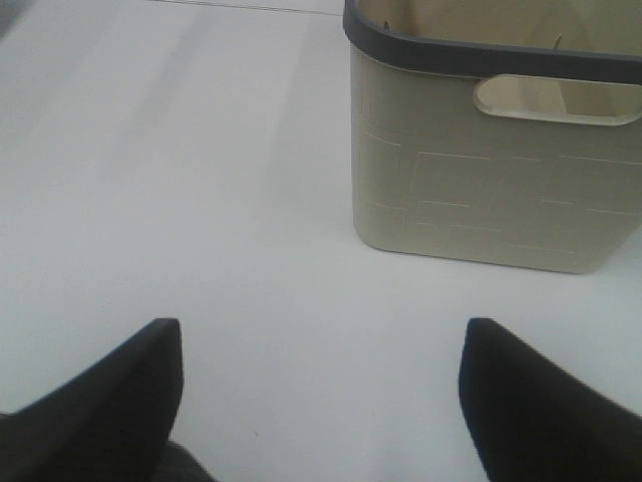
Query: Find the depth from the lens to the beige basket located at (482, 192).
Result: 34.9 centimeters
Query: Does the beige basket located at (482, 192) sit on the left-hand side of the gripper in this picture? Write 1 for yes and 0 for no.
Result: 0
